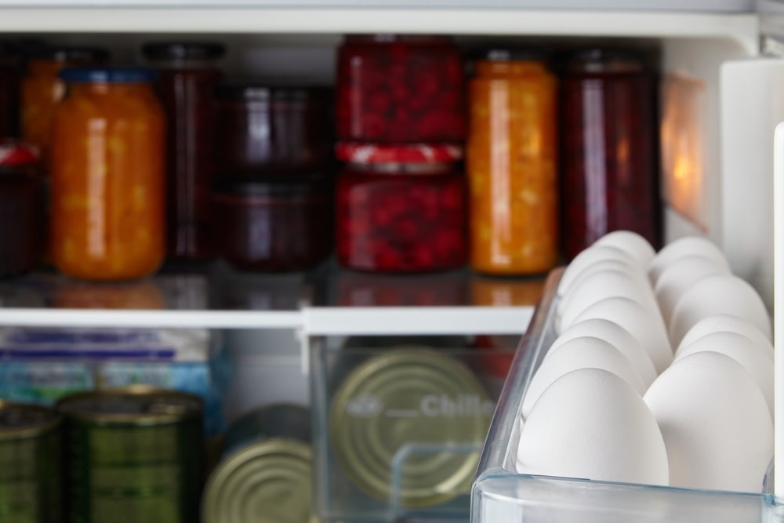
Between the orange marmalade jar at <513, 165> and the white egg at <592, 431>, the greater distance from the camera belongs to the orange marmalade jar.
Side to side, the width of the orange marmalade jar at <513, 165> is about 5.6 cm.
Measured across, the can lid at <410, 426> comes to 9.9 cm.
The overall length of the orange marmalade jar at <513, 165> works out to 13.9 cm.
The true width of the white egg at <592, 431> is 4.9 cm.
Along its longest axis, the red berry jam jar at <187, 140> measures 14.2 cm.
